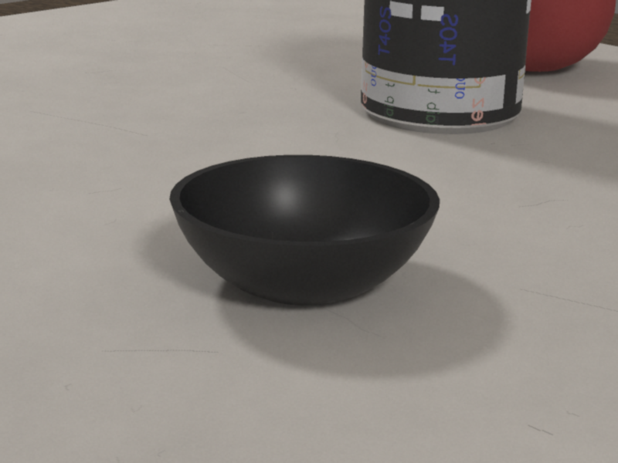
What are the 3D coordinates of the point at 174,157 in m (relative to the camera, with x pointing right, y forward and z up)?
(-0.055, 0.480, 0.030)

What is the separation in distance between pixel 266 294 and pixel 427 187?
0.210 ft

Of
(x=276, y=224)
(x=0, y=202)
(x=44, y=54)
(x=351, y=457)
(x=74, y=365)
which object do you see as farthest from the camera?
(x=44, y=54)

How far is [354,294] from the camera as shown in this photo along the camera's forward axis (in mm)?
343

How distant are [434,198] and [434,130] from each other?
16.6 cm

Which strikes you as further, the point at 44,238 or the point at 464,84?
the point at 464,84

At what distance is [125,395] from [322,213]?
4.53 inches

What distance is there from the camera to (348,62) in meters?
0.642

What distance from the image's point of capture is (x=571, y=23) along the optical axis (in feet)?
1.935

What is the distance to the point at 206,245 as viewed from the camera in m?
0.332

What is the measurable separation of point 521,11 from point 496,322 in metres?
0.211

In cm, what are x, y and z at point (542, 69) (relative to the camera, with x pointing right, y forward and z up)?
(12.2, 61.6, 8.5)

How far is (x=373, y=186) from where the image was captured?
0.384 metres

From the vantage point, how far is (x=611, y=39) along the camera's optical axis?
4729 millimetres

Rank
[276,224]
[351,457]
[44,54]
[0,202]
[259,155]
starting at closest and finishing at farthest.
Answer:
[351,457]
[276,224]
[0,202]
[259,155]
[44,54]

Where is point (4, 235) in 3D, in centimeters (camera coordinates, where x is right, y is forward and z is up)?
(-10.2, 39.6, -0.1)

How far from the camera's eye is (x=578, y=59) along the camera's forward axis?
0.615 metres

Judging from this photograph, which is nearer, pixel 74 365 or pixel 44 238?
pixel 74 365

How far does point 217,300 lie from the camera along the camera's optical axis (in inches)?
13.82

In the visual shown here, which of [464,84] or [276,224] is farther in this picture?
[464,84]

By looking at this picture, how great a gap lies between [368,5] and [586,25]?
0.446 ft

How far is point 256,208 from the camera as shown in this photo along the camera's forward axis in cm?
38.5
